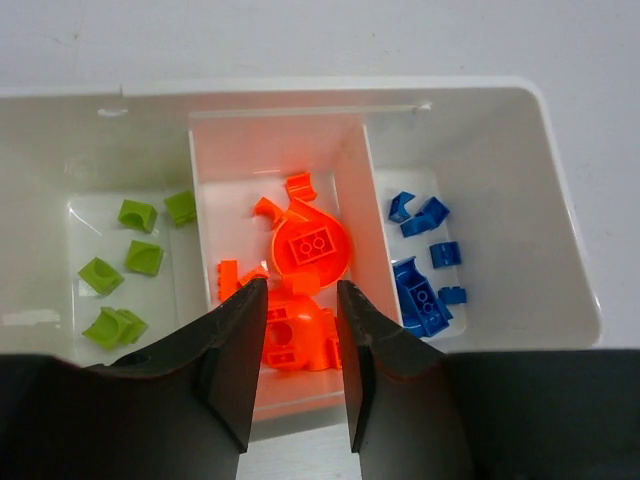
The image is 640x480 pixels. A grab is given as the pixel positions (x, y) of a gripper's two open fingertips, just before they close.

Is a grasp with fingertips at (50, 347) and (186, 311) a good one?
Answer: No

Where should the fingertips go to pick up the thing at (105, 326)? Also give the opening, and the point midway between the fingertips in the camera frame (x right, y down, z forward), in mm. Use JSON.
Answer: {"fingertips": [[102, 356], [142, 304]], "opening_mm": 33, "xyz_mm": [-109, 46, 213]}

